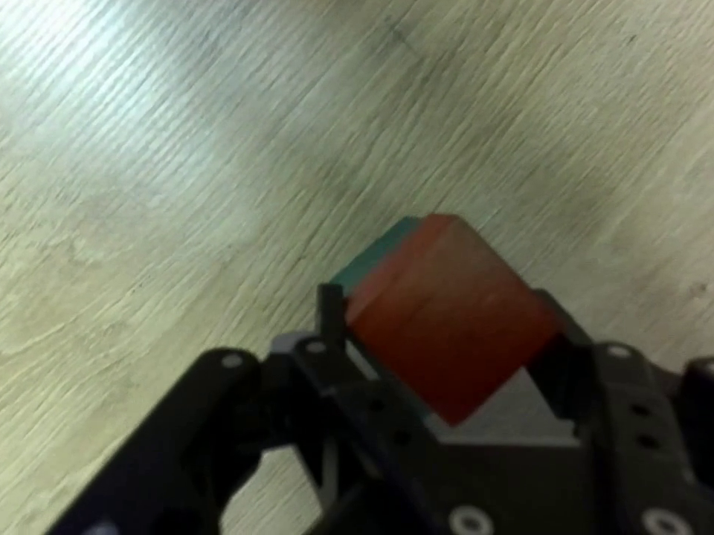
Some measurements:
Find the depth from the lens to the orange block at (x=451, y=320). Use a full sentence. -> Relative to the camera, the orange block at (x=451, y=320) sits at a depth of 14.3 centimeters.
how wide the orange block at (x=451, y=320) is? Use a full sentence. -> To fit around the orange block at (x=451, y=320), the fingers should spread 4.6 centimeters.
